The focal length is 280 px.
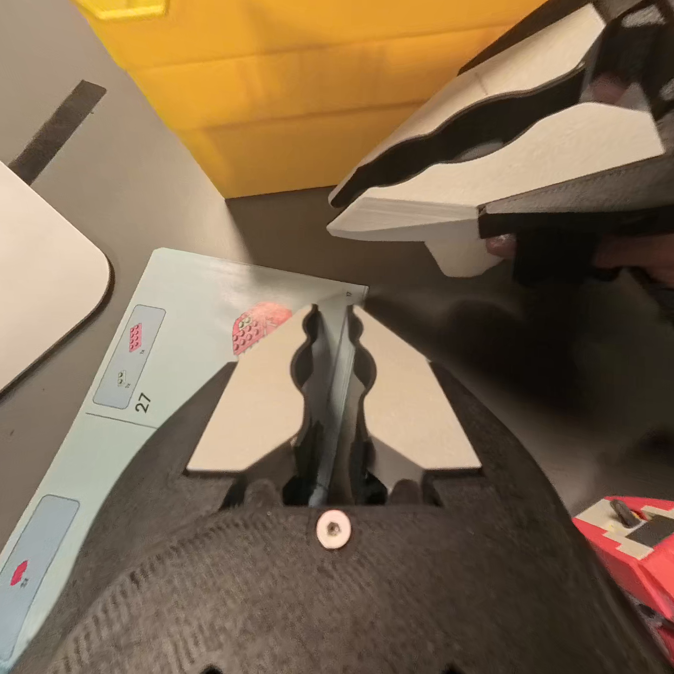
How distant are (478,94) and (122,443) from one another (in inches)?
8.21

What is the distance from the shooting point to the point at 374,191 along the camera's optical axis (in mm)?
109

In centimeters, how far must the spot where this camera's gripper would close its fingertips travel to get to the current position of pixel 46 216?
18.8

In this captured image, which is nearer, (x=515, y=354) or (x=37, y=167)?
(x=515, y=354)

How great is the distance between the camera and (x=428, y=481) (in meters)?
0.062

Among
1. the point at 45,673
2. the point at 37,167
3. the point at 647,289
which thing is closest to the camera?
the point at 45,673

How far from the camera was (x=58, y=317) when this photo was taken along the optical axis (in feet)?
0.503

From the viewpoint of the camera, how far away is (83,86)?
211 millimetres

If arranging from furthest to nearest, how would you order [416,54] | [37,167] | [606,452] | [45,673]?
[37,167] > [606,452] > [416,54] > [45,673]

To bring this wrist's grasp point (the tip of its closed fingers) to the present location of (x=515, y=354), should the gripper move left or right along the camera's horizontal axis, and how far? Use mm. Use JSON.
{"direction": "right", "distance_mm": 94}

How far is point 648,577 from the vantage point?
9.0 centimetres

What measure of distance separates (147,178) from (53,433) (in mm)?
159

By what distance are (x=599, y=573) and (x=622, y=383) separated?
87mm

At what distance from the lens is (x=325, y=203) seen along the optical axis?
7.00 inches

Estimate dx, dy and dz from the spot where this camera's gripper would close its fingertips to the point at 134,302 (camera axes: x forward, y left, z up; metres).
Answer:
(0.006, 0.114, 0.004)

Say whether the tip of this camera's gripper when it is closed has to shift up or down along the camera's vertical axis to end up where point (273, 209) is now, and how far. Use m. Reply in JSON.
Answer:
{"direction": "up", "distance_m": 0.065}

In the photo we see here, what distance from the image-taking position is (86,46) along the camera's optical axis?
0.224 metres

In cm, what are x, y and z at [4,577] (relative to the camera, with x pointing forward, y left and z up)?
(12.0, 14.1, -10.2)

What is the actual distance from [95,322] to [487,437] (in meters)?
0.194

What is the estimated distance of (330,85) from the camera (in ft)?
0.384

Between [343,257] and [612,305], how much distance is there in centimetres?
15.1

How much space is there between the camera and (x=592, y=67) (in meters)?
0.092

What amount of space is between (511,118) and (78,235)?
0.227 meters

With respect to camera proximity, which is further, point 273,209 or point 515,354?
point 273,209

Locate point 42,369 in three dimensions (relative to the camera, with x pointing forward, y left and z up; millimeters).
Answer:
(148, 154, -17)

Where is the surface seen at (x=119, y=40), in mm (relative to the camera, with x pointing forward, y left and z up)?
(94, 72, 98)

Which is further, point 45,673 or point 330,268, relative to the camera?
point 330,268
